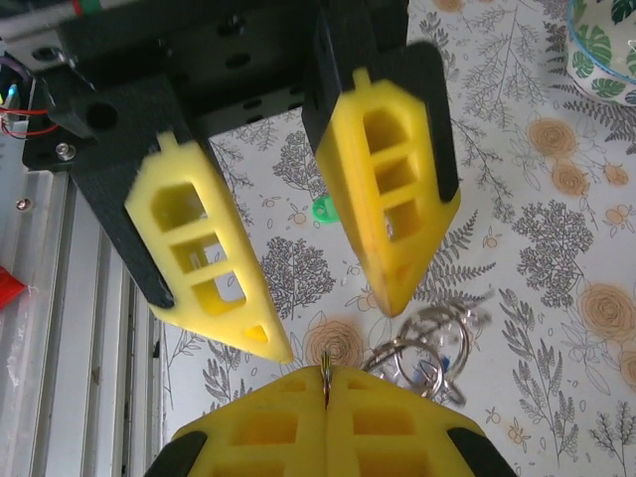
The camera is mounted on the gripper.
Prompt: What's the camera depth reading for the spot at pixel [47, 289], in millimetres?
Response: 268

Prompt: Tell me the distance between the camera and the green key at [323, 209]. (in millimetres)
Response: 294

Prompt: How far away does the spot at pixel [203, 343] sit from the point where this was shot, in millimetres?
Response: 258

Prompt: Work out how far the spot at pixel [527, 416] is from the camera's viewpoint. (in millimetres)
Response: 243

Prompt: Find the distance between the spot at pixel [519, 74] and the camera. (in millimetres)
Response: 350

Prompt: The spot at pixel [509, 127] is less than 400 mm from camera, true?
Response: Yes.

